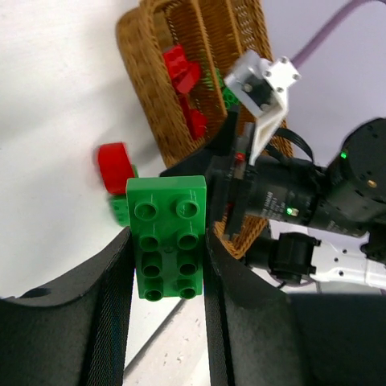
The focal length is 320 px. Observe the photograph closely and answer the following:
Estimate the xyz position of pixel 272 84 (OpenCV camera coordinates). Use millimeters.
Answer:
(56, -76, 224)

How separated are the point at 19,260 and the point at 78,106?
0.575 ft

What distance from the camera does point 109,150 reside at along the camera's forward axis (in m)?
0.35

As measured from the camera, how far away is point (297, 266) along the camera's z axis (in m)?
0.53

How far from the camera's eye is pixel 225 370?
0.07 meters

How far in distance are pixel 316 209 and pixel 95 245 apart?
0.819 ft

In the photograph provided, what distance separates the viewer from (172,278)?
0.14 meters

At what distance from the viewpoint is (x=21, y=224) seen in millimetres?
306

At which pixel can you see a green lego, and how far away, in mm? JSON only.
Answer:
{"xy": [168, 238], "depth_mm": 130}

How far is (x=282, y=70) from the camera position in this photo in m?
0.22

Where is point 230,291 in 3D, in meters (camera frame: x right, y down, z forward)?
(0.009, 0.024, 0.076)

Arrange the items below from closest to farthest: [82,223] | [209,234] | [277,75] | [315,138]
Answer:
[209,234] < [277,75] < [82,223] < [315,138]

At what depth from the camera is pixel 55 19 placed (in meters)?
0.32

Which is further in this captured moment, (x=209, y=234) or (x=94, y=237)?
(x=94, y=237)

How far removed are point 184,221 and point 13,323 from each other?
8.5cm

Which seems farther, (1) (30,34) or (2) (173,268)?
(1) (30,34)

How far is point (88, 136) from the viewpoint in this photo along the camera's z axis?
0.36 meters

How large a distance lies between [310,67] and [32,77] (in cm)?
54.9
